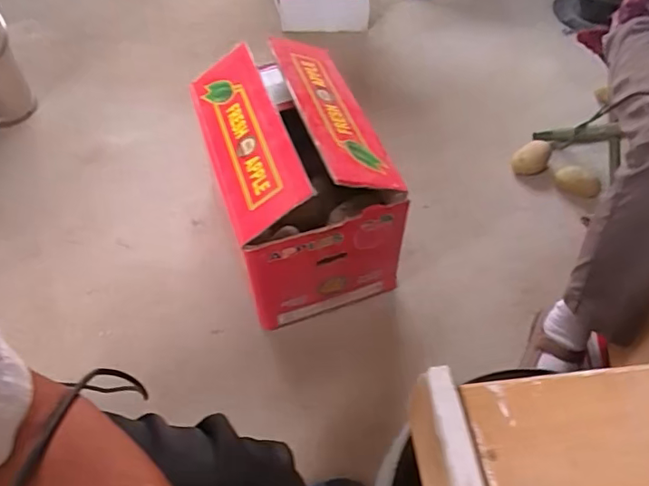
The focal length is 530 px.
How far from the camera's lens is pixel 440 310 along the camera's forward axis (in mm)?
992

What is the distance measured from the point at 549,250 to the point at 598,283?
267 millimetres

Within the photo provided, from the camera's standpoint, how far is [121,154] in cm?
121.6

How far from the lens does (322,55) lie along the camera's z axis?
3.159 feet

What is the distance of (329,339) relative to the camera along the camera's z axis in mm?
922

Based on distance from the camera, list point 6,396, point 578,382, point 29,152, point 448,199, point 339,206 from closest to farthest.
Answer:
point 6,396, point 578,382, point 339,206, point 448,199, point 29,152

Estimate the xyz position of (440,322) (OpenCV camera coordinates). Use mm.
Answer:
(209, 143, 960)

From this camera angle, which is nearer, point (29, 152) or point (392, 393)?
point (392, 393)

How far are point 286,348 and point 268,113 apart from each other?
1.305ft

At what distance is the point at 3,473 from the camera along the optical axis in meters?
0.286

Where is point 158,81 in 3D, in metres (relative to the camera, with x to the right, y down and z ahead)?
(-0.399, -0.388, 1.273)

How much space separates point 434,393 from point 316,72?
0.651m

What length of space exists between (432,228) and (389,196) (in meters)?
0.318

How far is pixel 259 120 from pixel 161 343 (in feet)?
1.420

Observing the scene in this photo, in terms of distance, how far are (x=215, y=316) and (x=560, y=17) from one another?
123.9 cm

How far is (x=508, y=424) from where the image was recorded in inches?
15.80

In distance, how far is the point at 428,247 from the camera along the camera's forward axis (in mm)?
1075

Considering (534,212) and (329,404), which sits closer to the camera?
(329,404)

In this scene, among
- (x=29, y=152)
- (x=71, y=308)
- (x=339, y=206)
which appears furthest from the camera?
(x=29, y=152)

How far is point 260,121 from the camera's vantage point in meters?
0.823

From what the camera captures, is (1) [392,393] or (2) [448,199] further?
(2) [448,199]

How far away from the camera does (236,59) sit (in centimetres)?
91.3

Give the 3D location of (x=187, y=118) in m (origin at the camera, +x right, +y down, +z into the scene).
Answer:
(-0.309, -0.280, 1.194)
